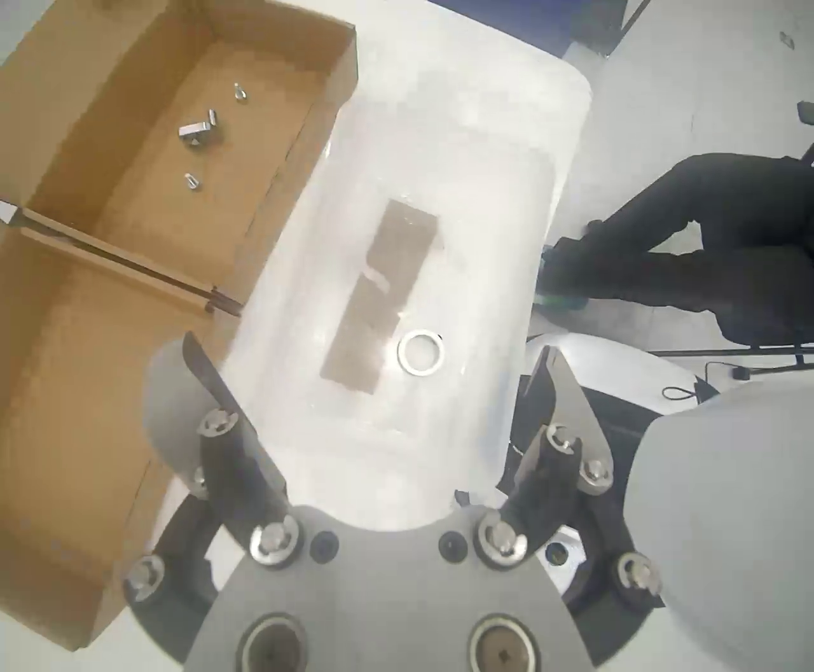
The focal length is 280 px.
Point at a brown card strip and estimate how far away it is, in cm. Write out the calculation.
Position in the image: (405, 234)
Endpoints: (345, 386), (415, 208)
Size in pixels = sqrt((415 - 345)^2 + (386 - 208)^2) = 191 px
True size ≈ 23.9 cm
Distance from the camera = focal length * true size / size in pixels = 280 * 23.9 / 191 = 35.0 cm
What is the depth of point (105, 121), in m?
0.310
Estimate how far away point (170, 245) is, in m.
0.331
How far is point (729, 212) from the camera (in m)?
0.598
